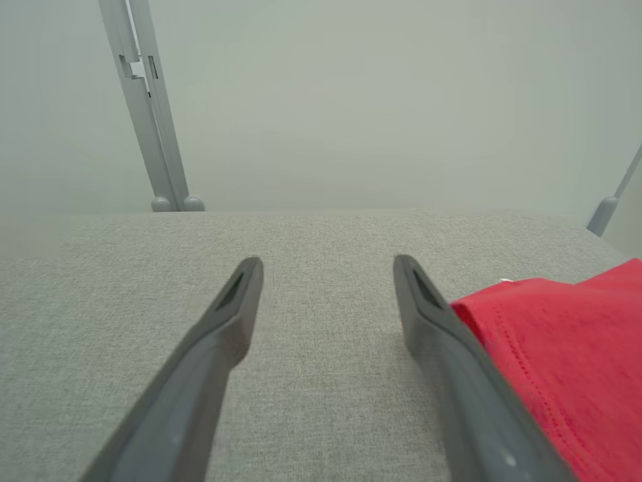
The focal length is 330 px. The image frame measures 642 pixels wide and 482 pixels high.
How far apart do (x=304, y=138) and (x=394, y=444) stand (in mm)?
549

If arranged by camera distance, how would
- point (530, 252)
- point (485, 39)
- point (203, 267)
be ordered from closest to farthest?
point (203, 267) → point (530, 252) → point (485, 39)

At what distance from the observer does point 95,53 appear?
0.53m

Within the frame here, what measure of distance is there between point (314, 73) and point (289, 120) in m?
0.09

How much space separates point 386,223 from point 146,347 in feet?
0.86

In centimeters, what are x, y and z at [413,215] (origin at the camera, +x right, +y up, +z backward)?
(11.0, 3.0, -39.2)

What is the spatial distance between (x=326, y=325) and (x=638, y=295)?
178mm

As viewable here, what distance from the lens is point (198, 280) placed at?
0.27m

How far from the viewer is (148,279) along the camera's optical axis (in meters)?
0.27

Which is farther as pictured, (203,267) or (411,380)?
(203,267)

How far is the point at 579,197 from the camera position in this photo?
0.74 metres

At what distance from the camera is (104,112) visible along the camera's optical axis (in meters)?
0.59

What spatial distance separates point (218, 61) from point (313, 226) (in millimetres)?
383

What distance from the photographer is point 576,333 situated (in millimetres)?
150

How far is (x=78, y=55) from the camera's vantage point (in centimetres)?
53.3

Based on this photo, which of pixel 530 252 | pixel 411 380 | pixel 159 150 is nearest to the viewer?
pixel 411 380

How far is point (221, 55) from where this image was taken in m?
0.54

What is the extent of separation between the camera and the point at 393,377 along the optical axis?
0.681 ft

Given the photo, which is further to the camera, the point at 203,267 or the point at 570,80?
the point at 570,80

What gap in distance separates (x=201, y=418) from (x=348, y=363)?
0.16 meters

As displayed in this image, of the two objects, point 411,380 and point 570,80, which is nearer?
point 411,380

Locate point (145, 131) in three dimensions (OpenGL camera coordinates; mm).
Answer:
(-330, 206, -610)

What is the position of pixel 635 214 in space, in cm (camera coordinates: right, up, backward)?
(77.5, 6.5, -79.7)
